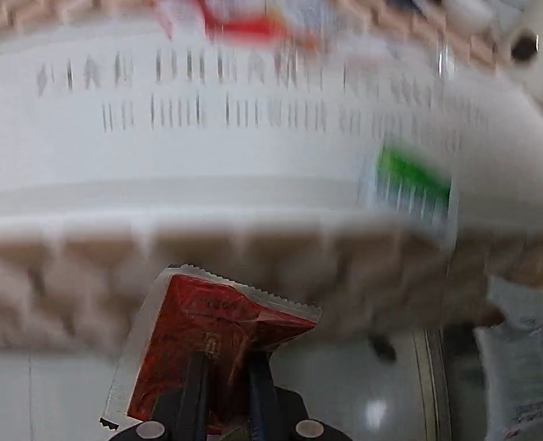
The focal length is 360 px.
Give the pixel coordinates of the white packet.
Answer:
(523,368)

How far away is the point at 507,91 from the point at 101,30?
0.570 m

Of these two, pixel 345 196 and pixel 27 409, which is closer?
pixel 345 196

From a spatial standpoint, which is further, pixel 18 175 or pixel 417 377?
pixel 417 377

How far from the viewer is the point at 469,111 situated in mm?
380

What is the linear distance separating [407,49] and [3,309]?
1.925 ft

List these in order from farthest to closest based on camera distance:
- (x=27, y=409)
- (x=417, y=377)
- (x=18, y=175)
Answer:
(x=417, y=377) > (x=27, y=409) > (x=18, y=175)

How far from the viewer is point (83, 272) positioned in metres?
0.259

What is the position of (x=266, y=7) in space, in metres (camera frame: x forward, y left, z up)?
(0.395, -0.002, 0.274)

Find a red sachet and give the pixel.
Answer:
[218,339]

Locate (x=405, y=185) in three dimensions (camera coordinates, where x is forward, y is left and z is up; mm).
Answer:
(291, -116, 33)

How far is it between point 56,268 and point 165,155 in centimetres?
12.7

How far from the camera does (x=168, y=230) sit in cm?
23.6

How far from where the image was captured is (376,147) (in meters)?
0.304

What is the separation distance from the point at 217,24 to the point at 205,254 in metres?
0.265

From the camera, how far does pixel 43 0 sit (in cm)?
36.1

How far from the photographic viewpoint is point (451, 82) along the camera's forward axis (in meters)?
0.405

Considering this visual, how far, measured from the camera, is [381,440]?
2.998ft

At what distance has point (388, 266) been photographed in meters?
0.340

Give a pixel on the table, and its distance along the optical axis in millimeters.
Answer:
(166, 178), 247 millimeters
